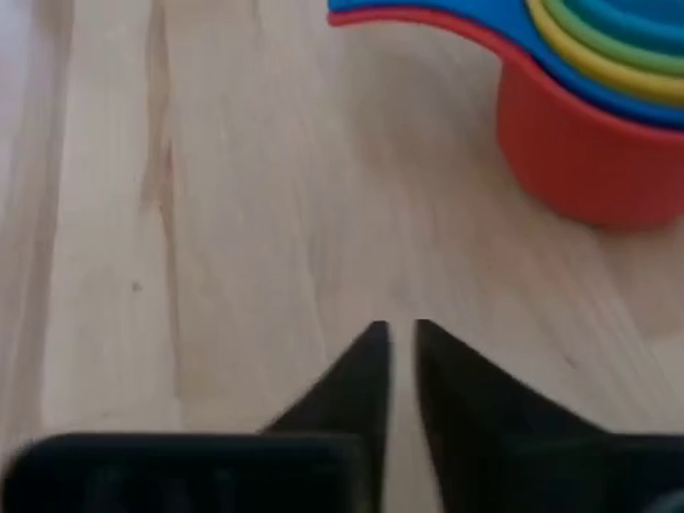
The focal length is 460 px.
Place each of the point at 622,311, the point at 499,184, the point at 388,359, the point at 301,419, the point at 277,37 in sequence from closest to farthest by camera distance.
1. the point at 301,419
2. the point at 388,359
3. the point at 622,311
4. the point at 499,184
5. the point at 277,37

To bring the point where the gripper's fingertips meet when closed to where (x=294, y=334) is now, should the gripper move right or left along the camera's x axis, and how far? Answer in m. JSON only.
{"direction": "left", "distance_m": 0.028}

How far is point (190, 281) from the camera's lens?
161 millimetres

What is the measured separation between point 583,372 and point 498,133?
8.4cm

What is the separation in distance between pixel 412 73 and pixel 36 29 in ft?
0.641

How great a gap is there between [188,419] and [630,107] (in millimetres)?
145

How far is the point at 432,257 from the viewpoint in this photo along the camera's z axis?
15.2cm

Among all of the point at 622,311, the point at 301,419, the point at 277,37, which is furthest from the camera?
the point at 277,37

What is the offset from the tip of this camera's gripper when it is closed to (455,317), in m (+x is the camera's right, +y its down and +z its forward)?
(0.022, 0.000, 0.034)

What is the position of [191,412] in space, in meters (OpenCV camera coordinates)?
(-0.046, 0.048, 0.141)

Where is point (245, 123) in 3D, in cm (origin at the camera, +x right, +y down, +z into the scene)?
(-3.9, -5.4, 18.9)

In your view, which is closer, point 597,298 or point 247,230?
point 597,298

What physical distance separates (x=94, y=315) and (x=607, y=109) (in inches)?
6.58

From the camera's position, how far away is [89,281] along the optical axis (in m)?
0.166

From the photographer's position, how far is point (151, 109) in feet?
0.658

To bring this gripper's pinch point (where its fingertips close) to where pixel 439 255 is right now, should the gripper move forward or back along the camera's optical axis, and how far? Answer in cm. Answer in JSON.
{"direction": "forward", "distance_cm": 4.4}

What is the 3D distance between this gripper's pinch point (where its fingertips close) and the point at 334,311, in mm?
43

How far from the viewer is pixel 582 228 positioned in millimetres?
150

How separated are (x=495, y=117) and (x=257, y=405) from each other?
5.26 inches

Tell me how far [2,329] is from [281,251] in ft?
0.334

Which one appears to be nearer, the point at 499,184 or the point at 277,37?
the point at 499,184

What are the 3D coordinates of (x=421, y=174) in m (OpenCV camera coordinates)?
(0.029, -0.030, 0.167)

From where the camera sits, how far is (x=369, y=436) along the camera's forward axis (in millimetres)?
60

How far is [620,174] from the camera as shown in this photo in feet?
0.393

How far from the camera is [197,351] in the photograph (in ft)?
0.490

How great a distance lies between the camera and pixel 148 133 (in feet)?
0.638

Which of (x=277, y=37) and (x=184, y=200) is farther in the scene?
(x=277, y=37)
